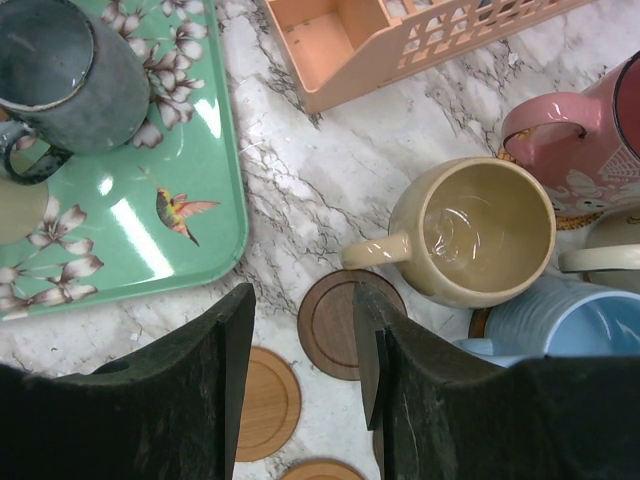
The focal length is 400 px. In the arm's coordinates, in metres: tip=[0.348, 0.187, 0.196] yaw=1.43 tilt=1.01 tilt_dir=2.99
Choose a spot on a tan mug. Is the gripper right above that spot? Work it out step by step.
Tan mug: pixel (475, 235)
Spot straight below the gripper: (307, 291)
Gap right in the image ≈ 0.132 m
Gap up in the image ≈ 0.043 m
Image right, in the arm's axes = (cos(yaw), sin(yaw)) = (cos(1.43), sin(1.43)) = (0.140, 0.990)
Image up, in the arm's axes = (-sin(yaw), cos(yaw)) = (-0.990, 0.140)
Move = gap right * image right + gap up * image up = 0.132 * (0.140, 0.990) + 0.043 * (-0.990, 0.140) = (-0.024, 0.137) m
New position = tip + move = (0.348, 0.187) + (-0.024, 0.137) = (0.324, 0.324) m
Distance to move = sqrt((-0.024)^2 + 0.137^2) = 0.139 m
Lined up (within 0.02 m)? 0.139 >= 0.02, so no
